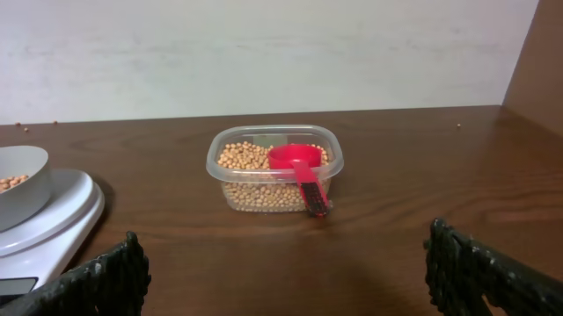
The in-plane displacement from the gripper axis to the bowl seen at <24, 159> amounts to 30.8 cm to the left and 7.3 cm down.
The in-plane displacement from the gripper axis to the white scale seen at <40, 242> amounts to 24.4 cm to the left and 12.8 cm down.
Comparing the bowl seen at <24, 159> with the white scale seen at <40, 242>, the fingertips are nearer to the white scale.
